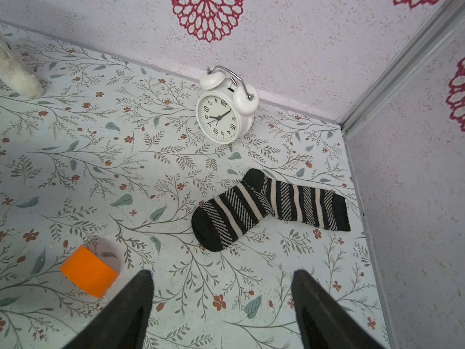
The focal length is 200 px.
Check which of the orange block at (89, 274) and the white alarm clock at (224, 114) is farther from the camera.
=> white alarm clock
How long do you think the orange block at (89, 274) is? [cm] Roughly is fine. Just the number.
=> 6
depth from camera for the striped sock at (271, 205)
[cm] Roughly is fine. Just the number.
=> 37
